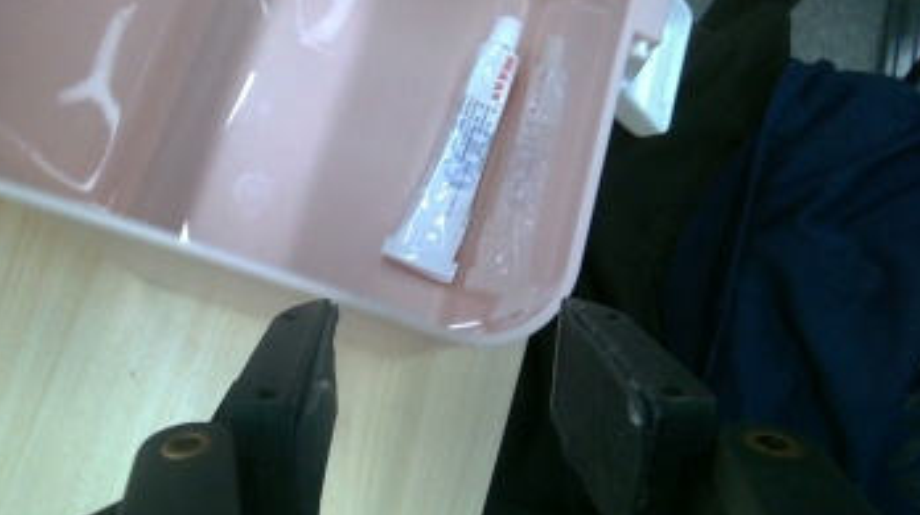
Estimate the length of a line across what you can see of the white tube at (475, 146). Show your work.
Real size ≈ 10.7 cm
Endpoints: (415, 267), (517, 64)
Size in the image = √((517 - 415)² + (267 - 64)²) = 227 px
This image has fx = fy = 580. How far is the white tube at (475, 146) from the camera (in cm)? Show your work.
Depth = focal length · real size / size in the image = 580 · 10.7 / 227 = 27.3 cm
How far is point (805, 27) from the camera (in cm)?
127.5
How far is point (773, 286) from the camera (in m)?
0.312
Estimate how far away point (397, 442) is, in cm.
25.5
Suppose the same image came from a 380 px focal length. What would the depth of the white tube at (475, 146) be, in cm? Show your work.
Depth = focal length · real size / size in the image = 380 · 10.7 / 227 = 17.9 cm
